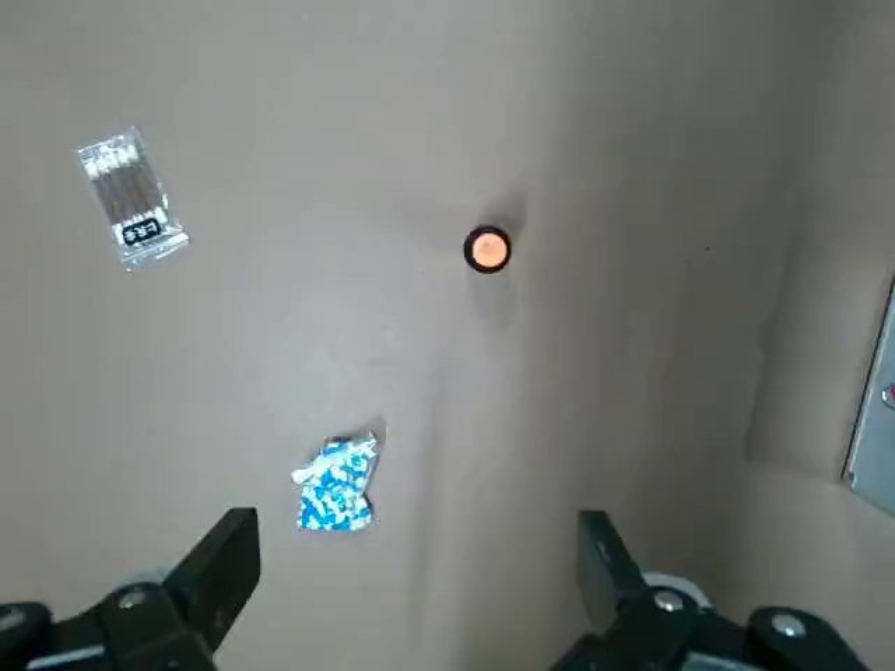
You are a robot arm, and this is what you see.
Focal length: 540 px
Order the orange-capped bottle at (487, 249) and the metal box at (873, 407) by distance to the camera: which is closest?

The orange-capped bottle.

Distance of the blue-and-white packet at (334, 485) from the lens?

596 mm.

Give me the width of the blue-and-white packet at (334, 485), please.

83 mm.

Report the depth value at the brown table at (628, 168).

552 mm.

